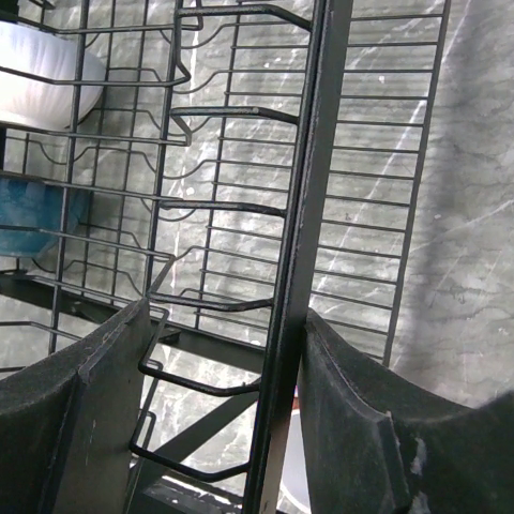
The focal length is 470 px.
From the point of view of a person staring straight into this camera, is the round white ceramic bowl at (x=21, y=101) toward their left or right? right
If this photo were printed on thin paper and viewed from the front, which side would the round white ceramic bowl at (x=21, y=101) be on, right or left? left
